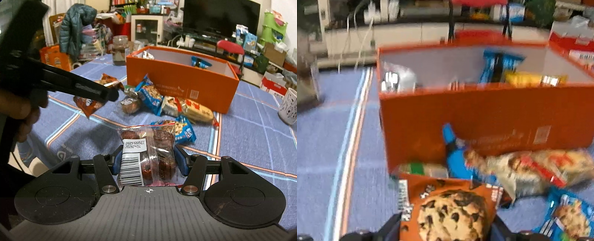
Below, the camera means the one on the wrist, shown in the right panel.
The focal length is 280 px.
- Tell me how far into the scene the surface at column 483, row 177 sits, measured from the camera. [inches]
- 10.0 inches
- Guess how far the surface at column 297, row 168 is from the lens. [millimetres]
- 322 millimetres
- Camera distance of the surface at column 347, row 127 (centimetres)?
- 40.0 centimetres
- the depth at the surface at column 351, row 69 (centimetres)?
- 160.8 centimetres
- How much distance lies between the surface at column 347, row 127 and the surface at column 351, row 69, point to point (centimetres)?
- 132.1 centimetres
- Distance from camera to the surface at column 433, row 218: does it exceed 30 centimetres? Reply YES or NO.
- NO
